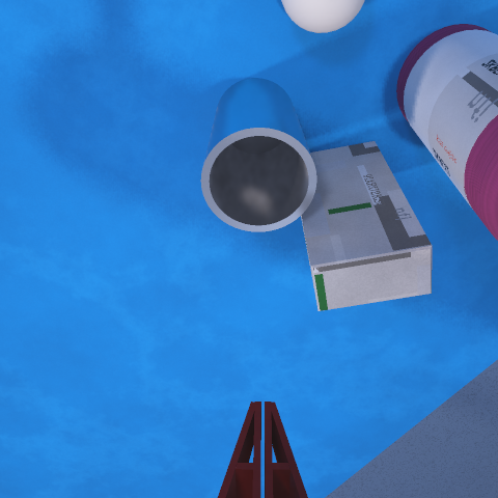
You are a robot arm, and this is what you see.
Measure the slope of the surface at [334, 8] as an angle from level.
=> ~23°
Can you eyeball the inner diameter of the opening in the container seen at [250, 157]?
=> ~4.3 centimeters
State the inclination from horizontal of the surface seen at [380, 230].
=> ~90°
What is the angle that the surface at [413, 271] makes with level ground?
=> ~0°
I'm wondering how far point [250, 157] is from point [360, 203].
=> ~7.6 centimeters
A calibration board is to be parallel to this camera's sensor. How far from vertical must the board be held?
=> ~56°
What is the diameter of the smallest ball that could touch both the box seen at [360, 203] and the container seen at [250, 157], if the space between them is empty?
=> ~0.6 centimeters
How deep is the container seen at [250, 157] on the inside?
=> ~7.3 centimeters
